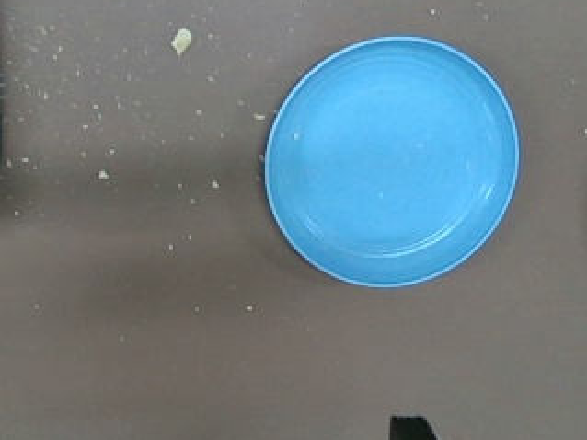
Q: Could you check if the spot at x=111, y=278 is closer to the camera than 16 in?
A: no
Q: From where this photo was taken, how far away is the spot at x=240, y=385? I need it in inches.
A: 24.6 in
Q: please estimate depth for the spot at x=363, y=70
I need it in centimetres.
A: 55.2 cm
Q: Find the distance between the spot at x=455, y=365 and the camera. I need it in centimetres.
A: 64.5 cm
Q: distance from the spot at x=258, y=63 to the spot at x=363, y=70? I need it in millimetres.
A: 81 mm
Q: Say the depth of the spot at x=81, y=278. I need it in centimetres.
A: 57.8 cm
